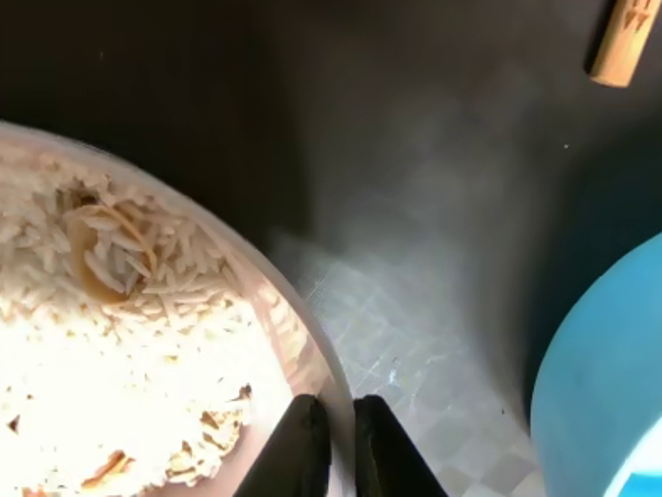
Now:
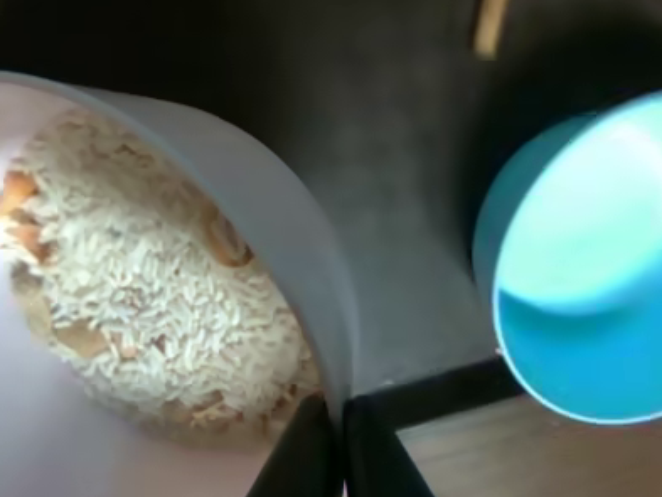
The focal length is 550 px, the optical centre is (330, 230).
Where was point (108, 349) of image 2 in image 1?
out of view
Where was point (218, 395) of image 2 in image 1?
out of view
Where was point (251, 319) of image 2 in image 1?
out of view
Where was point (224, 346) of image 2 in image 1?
out of view
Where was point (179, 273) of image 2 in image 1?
out of view
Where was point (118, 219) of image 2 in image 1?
out of view
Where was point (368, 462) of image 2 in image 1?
on the gripper
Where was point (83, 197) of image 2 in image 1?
out of view
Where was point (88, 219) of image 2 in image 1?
out of view
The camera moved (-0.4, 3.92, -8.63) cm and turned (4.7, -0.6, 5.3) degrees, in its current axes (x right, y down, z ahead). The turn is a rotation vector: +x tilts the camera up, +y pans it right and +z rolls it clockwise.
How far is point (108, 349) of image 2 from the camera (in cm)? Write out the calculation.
Same point in image 1: out of view, so can't triangulate
Depth by eye ≈ 14.4 cm
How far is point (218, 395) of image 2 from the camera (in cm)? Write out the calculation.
Same point in image 1: out of view, so can't triangulate
Depth by eye ≈ 14.2 cm
